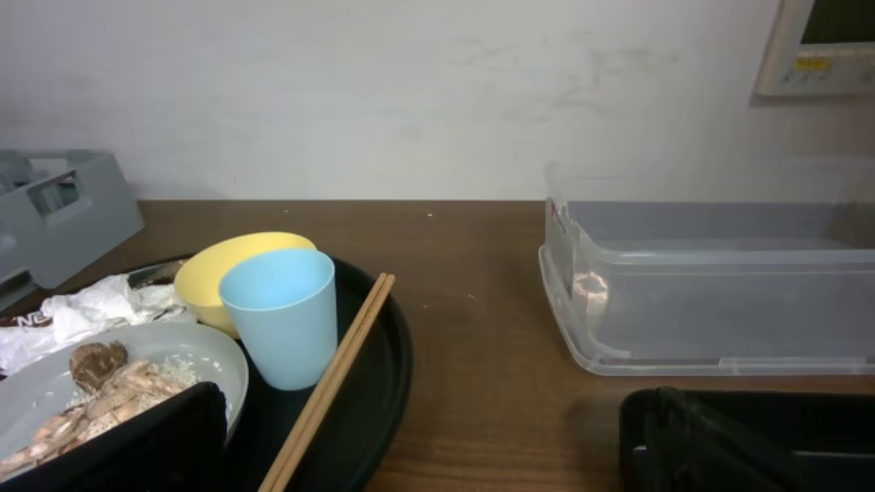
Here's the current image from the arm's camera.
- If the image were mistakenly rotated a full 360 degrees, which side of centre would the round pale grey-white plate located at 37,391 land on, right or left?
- left
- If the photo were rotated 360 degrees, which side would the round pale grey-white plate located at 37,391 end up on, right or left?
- left
